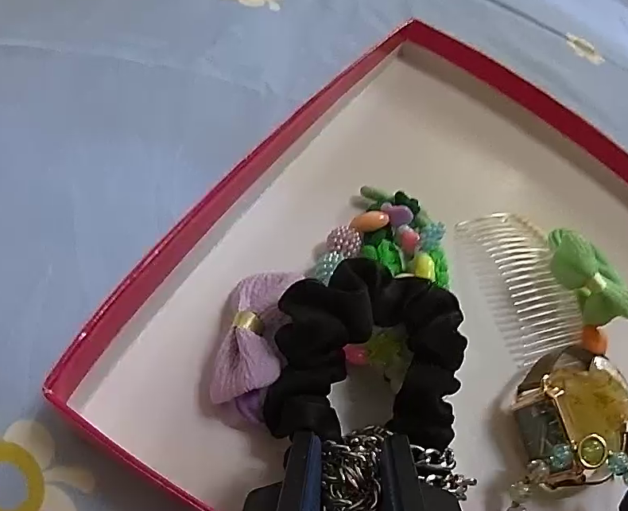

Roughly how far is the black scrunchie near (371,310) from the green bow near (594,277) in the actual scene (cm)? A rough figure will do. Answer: Around 10 centimetres, point to point.
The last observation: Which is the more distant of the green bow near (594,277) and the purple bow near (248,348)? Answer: The green bow is more distant.
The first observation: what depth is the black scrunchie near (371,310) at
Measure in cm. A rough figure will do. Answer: It's 14 centimetres away.
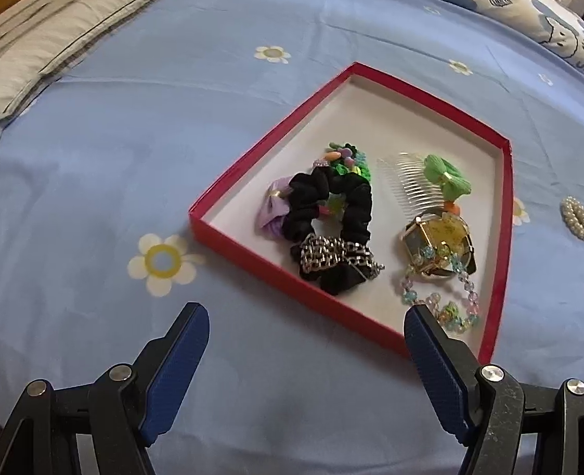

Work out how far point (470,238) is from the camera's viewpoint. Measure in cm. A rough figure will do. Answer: Its depth is about 23 centimetres.
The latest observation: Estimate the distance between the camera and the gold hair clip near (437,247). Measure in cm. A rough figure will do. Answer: 20 centimetres.
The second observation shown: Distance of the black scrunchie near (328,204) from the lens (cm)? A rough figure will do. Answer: It's about 23 centimetres away.
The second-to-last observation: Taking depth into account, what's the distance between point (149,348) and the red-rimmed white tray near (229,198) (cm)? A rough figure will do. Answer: Around 6 centimetres.
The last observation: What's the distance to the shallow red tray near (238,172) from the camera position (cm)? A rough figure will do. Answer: It's 23 centimetres away.
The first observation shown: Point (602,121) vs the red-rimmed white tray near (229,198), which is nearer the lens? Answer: The red-rimmed white tray near (229,198) is closest.
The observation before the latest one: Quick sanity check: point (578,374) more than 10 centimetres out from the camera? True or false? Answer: True
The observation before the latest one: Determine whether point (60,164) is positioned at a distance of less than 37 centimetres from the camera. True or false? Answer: True
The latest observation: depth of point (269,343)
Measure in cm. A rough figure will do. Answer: About 18 centimetres.
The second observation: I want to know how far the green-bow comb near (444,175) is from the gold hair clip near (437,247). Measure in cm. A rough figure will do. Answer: About 7 centimetres apart.
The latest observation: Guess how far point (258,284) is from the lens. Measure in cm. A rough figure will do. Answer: I'd estimate 20 centimetres.
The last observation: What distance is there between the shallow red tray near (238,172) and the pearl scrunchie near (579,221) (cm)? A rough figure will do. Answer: I get 42 centimetres.
